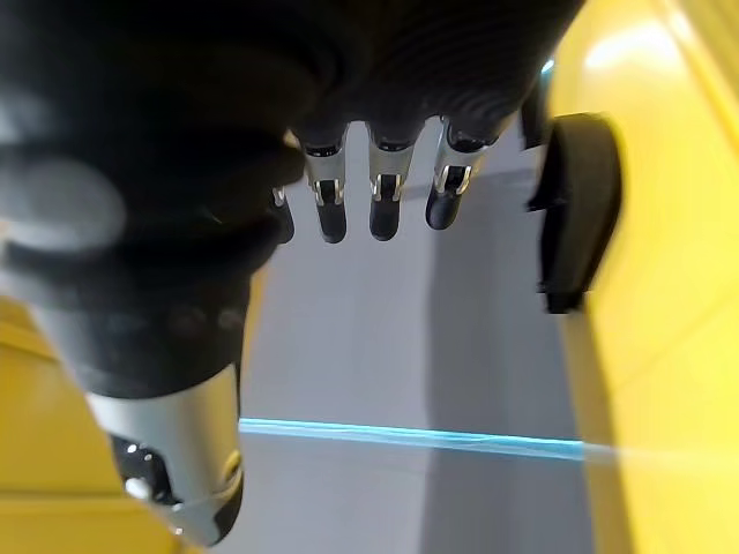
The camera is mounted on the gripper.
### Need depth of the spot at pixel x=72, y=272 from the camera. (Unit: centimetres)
around 4.9 cm

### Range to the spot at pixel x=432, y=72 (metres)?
around 0.058 m

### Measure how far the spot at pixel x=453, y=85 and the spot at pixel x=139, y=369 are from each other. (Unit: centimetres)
around 7.3 cm

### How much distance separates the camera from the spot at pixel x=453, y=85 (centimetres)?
around 6.1 cm

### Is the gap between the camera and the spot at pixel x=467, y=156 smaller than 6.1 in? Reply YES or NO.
YES

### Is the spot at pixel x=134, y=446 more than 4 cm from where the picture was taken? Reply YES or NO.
YES

